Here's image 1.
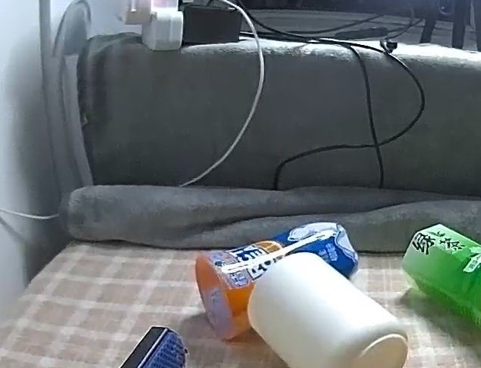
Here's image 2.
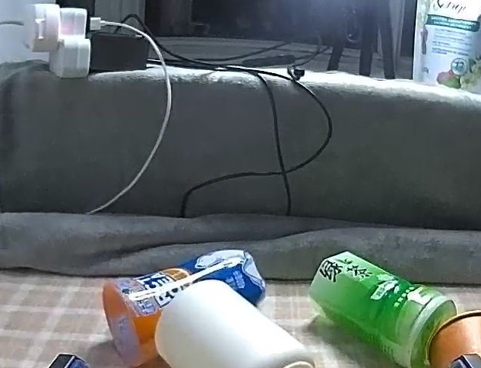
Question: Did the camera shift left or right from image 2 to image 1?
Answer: left

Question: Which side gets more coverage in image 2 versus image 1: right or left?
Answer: right

